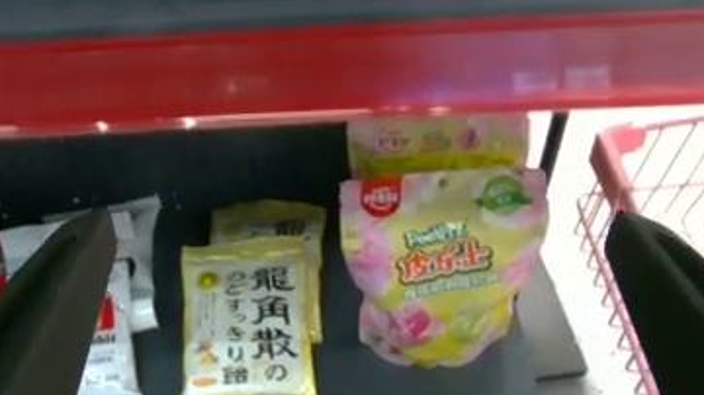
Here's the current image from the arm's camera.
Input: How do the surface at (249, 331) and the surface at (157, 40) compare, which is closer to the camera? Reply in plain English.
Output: Looks like the surface at (157, 40).
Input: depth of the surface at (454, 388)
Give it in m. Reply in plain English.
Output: The camera is 0.607 m from the surface at (454, 388).
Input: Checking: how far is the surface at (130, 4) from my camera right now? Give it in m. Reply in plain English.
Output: The depth is 0.282 m.
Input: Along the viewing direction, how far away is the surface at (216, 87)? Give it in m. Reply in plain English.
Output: Somewhere near 0.282 m.
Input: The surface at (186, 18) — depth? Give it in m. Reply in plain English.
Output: Estimated at 0.277 m.
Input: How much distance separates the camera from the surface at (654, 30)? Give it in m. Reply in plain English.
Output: Its depth is about 0.285 m.
